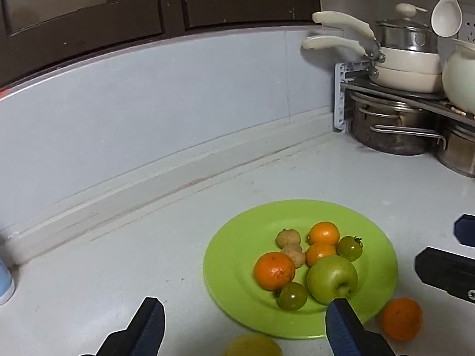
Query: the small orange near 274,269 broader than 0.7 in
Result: yes
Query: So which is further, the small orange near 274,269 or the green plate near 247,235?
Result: the green plate
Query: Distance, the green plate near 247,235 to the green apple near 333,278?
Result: 6 in
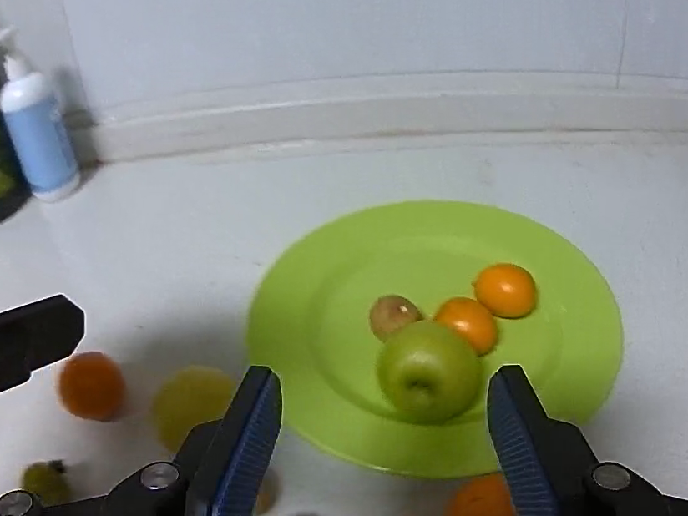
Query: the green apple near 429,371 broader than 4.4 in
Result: no
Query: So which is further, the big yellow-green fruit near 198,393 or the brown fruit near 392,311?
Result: the brown fruit
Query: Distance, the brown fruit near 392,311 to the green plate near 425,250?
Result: 3 in
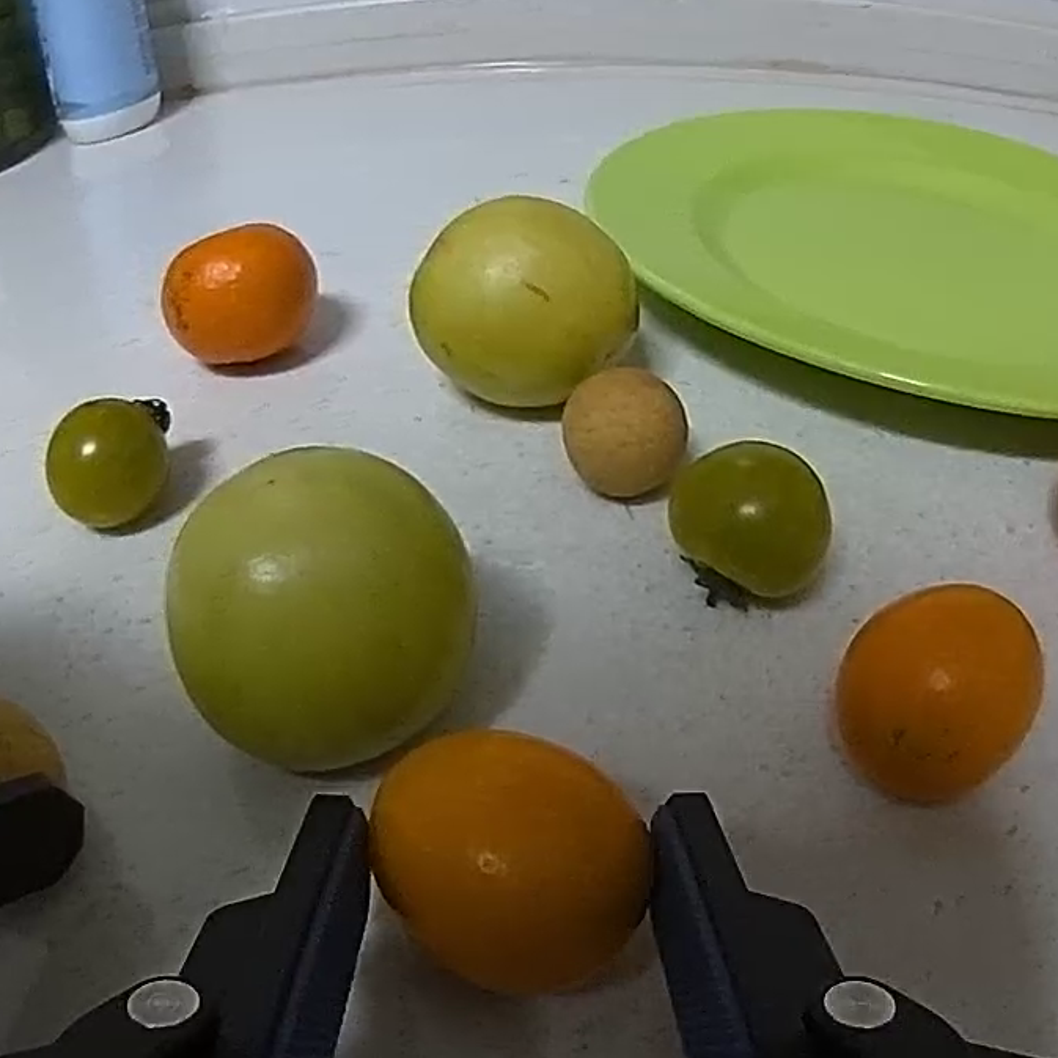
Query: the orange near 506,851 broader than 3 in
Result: no
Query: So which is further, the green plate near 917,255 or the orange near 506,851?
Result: the green plate
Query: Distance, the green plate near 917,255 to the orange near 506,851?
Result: 10 in
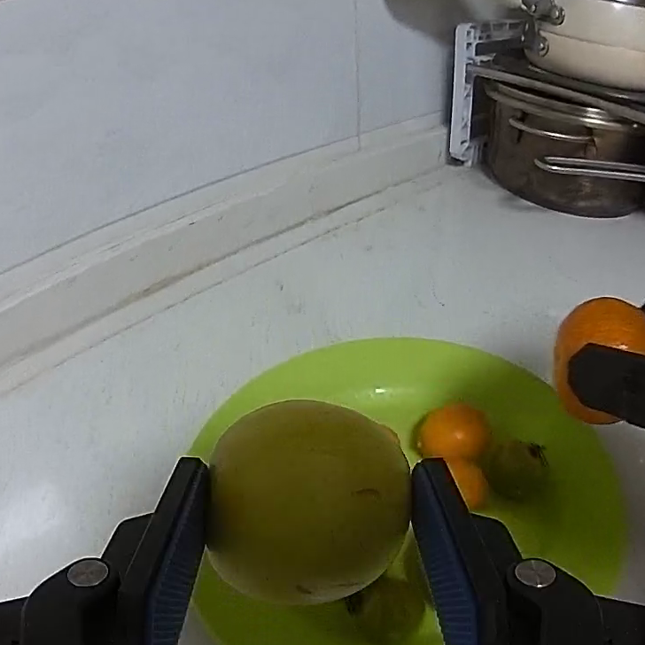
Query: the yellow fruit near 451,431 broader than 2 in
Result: no
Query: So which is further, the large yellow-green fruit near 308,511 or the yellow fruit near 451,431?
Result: the yellow fruit
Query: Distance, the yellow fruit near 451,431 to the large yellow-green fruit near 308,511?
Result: 7 in
